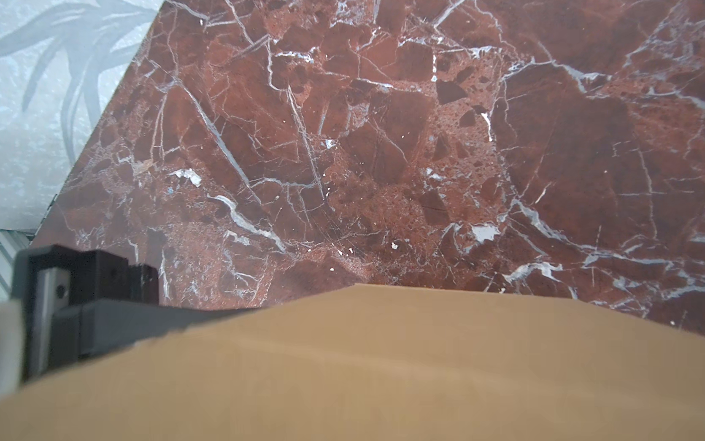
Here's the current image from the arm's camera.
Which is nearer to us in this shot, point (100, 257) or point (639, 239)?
point (100, 257)

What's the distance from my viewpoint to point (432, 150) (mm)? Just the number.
268

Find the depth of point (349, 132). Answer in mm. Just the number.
298

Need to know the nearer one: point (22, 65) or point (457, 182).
point (457, 182)

